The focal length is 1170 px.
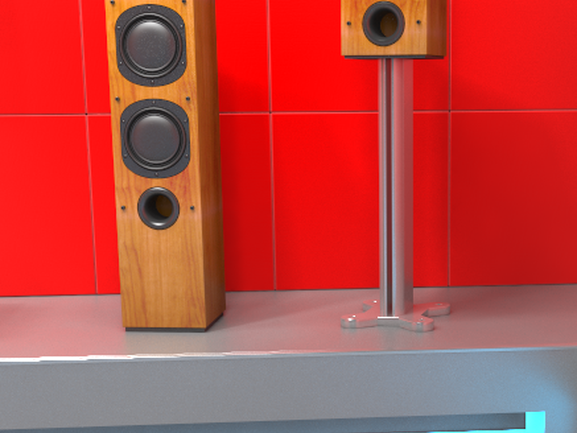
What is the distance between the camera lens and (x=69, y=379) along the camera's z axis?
2558 millimetres

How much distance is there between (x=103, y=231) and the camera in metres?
3.32

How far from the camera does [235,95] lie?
129 inches

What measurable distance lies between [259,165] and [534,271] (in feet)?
2.77

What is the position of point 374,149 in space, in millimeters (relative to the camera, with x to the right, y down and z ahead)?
(241, -186, 3302)

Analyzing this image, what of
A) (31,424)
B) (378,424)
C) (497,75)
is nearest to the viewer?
(31,424)

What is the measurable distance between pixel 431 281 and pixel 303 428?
2.46ft

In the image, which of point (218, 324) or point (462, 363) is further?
point (218, 324)

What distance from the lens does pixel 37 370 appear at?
255cm

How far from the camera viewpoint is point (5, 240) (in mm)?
3315

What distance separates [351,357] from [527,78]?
1.14 m

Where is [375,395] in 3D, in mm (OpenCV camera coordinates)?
(193, 397, 2573)

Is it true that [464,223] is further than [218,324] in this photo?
Yes

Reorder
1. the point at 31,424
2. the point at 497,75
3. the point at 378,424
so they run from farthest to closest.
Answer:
the point at 497,75, the point at 378,424, the point at 31,424

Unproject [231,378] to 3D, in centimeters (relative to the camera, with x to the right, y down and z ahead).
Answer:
(-12, 35, 256)

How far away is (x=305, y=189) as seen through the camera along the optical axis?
10.9ft

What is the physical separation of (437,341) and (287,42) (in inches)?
40.7

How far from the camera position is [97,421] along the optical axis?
2.57 metres

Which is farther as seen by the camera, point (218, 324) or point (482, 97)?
point (482, 97)

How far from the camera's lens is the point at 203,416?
8.43 ft

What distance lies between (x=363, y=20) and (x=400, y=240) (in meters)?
0.52

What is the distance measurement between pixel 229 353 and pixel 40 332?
0.54m

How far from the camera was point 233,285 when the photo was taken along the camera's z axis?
132 inches
